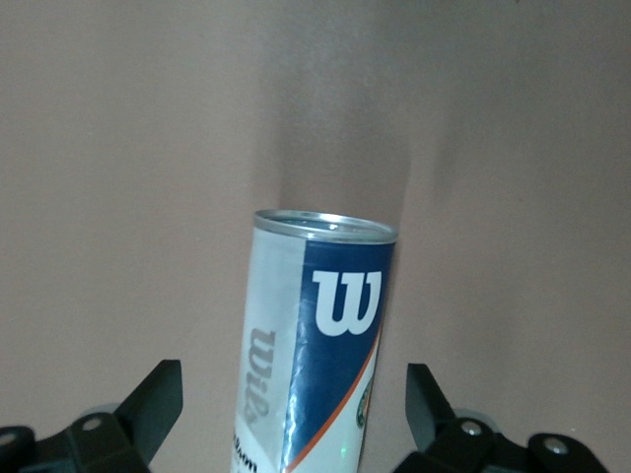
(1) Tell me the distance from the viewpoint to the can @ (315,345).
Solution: 17.4 cm
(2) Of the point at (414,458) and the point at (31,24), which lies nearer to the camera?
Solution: The point at (414,458)
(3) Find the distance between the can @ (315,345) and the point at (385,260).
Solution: 5.1 cm
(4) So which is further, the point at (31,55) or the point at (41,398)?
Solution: The point at (41,398)
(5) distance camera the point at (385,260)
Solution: 18.3 cm
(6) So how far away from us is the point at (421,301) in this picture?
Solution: 23.8 cm
